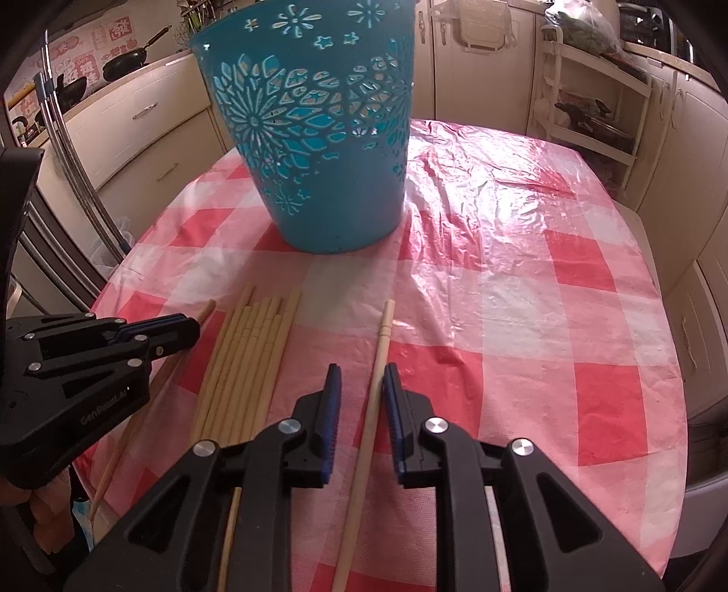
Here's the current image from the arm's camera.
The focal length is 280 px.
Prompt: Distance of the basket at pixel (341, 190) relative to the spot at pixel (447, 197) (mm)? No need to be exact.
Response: 109 mm

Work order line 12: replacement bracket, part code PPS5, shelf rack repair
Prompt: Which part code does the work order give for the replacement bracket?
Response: Part code PPS5.

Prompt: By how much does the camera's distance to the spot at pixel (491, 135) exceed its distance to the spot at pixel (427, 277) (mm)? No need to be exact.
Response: 124 mm

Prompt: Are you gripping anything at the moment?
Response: My jaws are open on either side of a thin wooden stick, but they don't look closed on it.

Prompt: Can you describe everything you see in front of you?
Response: I see a kitchen table with a tall blue container cut with flower patterns, and a row of thin wooden sticks lying side by side next to it. One more stick lies apart, between the two jaws of my gripper, and a second black gripper reaches in from the left. Behind the table are pale cabinets, a white shelf rack and some dark pans.

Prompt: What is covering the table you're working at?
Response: A shiny red, pink and white checked tablecloth covers it.

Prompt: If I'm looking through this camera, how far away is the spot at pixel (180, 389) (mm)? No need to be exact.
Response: 134 mm

